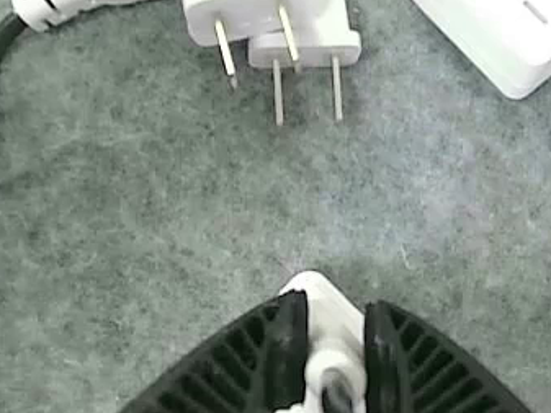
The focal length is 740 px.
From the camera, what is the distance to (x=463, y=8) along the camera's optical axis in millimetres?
152

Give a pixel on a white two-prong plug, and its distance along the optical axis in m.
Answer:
(335,373), 0.119 m

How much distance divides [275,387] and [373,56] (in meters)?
0.087

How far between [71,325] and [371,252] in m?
0.065

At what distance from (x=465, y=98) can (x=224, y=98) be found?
55mm

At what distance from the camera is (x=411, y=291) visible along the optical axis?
0.533 ft

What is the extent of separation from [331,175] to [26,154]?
2.50 inches

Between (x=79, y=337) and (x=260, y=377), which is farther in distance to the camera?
(x=79, y=337)

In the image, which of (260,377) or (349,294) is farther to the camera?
(349,294)

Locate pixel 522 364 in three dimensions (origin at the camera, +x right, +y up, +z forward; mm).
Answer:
(56, -36, 161)

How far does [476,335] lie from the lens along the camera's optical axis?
162mm

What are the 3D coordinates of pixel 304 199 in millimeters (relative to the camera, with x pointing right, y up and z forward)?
(6, 1, 164)

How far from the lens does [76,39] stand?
0.546 ft

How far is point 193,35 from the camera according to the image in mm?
151

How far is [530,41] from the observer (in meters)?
0.144

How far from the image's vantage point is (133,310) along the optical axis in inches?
6.36

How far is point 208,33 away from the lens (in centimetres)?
15.0
